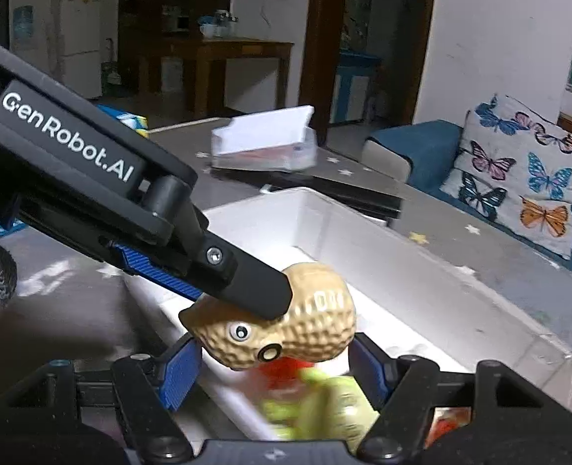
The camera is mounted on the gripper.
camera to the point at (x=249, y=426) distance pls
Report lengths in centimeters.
14 centimeters, roughly.
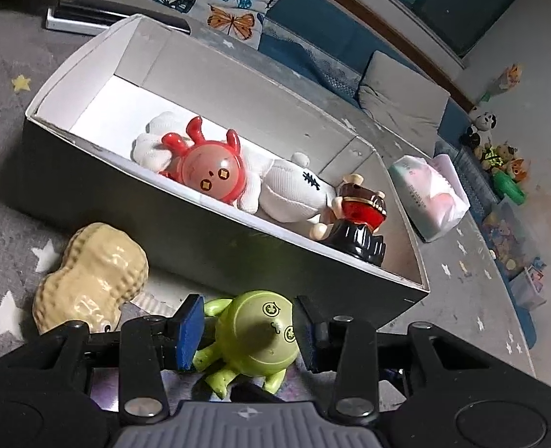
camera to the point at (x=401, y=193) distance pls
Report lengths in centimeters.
50 centimeters, roughly.
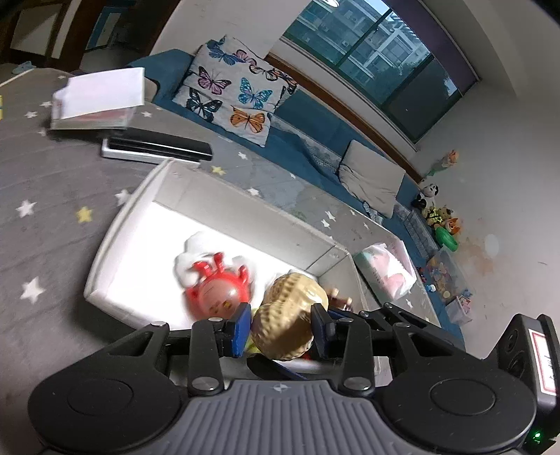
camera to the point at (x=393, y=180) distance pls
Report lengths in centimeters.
204 centimeters, roughly.
